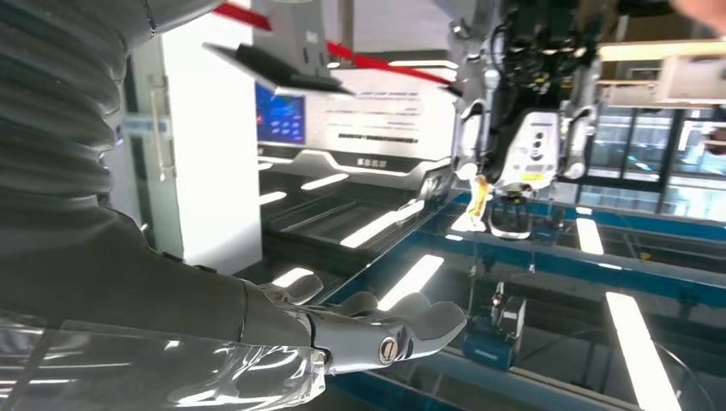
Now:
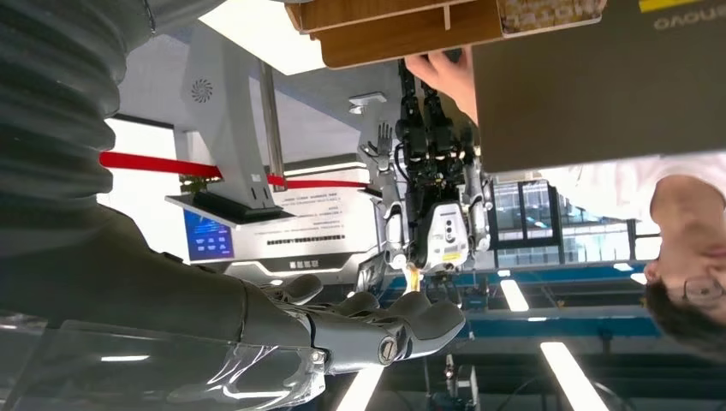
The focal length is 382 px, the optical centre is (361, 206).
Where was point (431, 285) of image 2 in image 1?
[500, 206]
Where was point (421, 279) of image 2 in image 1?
[489, 198]
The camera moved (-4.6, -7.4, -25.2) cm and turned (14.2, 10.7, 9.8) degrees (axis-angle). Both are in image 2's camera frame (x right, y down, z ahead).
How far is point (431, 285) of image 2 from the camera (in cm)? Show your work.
Same point in image 1: (500, 206)
Lens distortion: small
Corrected for the turn = (500, 206) rotated by (-14.2, -10.7, -9.8) degrees = (432, 283)
Disparity in y = 283 - 285 = -2 px, too small to triangulate
Depth by eye ≈ 236.3 cm
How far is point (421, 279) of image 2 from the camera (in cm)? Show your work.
Same point in image 1: (489, 198)
Lens distortion: small
Corrected for the turn = (489, 198) rotated by (-14.2, -10.7, -9.8) degrees = (420, 277)
Disparity in y = 277 - 279 = -2 px, too small to triangulate
Depth by eye ≈ 234.6 cm
